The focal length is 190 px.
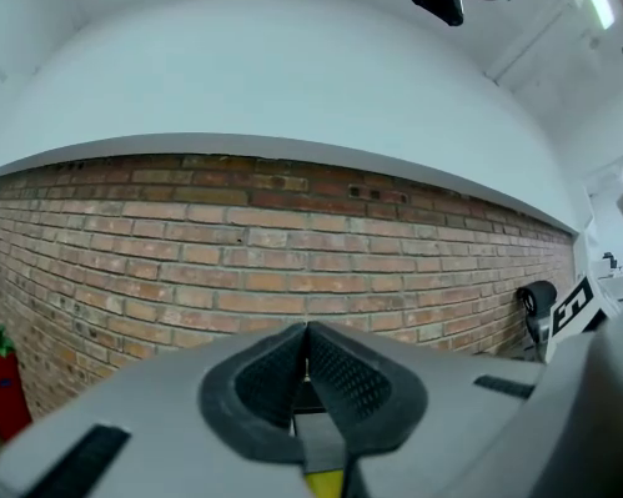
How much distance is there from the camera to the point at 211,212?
478mm

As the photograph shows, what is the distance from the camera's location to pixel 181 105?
13.93 inches

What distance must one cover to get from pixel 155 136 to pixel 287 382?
586 mm

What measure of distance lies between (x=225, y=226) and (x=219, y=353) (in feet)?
1.531

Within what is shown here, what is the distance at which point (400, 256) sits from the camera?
1.871 feet

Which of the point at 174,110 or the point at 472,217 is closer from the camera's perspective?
the point at 174,110

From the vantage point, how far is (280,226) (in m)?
0.511

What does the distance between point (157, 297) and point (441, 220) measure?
3.138 ft

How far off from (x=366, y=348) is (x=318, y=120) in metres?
0.511

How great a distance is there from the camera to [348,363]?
0.078 metres

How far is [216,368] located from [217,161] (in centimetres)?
59.3

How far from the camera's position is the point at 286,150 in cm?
44.9

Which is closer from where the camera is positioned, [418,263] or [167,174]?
[167,174]

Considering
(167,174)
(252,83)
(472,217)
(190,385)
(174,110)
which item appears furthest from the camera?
(472,217)

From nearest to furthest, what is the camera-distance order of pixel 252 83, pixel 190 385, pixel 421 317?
pixel 190 385
pixel 252 83
pixel 421 317

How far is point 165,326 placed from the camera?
41.0cm

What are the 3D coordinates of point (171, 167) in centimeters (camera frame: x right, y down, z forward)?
(-43.5, -24.6, 46.7)

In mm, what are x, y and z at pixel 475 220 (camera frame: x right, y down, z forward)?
(720, -111, 678)

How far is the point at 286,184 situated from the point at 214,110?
0.285m

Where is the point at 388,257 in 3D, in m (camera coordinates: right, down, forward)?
(0.238, 0.029, 0.562)

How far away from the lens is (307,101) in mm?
426

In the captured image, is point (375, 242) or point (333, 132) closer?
point (333, 132)

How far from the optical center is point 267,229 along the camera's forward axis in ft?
1.651
